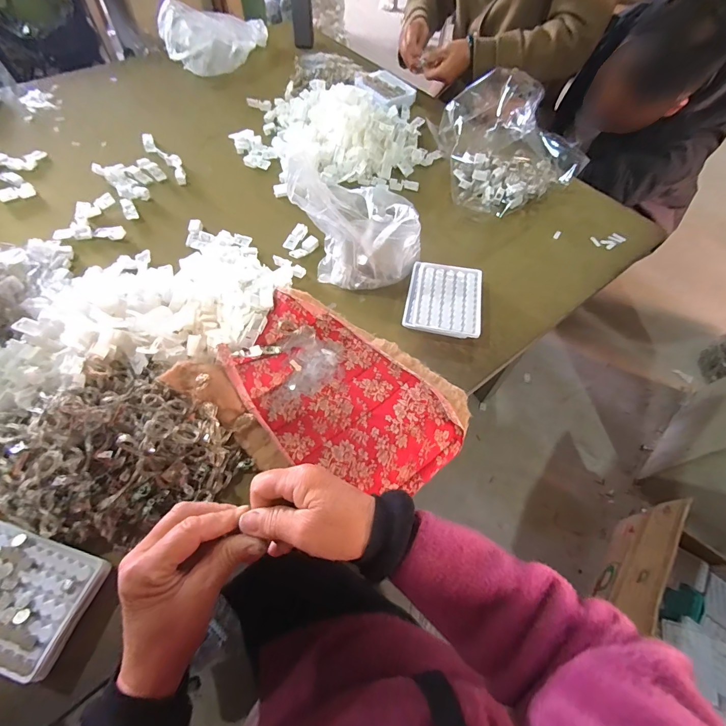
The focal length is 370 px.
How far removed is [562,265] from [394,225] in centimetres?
31.8

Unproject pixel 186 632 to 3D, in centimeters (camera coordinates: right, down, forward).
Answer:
(-12.9, 19.6, 27.0)

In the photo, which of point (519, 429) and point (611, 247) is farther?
point (519, 429)

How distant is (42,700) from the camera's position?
0.318 m

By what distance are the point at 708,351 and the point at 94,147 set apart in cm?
195.4

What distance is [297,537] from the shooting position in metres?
0.279

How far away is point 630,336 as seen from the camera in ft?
4.715

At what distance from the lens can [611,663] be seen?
0.817 ft

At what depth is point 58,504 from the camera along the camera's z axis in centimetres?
36.5

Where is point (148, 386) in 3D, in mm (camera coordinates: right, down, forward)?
(-240, 26, 415)

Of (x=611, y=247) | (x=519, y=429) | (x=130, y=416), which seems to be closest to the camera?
(x=130, y=416)

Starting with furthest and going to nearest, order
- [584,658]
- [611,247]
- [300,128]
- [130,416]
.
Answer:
[300,128], [611,247], [130,416], [584,658]

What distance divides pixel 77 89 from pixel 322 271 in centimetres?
84.3

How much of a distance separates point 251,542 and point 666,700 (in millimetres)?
290

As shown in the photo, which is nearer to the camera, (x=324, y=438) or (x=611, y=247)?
(x=324, y=438)

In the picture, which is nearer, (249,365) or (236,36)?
(249,365)

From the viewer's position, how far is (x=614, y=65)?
82.5cm

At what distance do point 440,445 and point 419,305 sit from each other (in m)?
0.203

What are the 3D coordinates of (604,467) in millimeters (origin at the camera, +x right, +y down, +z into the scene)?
(760, 327, 1168)

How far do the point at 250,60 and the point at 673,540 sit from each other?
1553mm

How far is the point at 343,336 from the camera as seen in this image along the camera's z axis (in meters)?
0.514

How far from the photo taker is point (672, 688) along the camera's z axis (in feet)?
0.791

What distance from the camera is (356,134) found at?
715mm
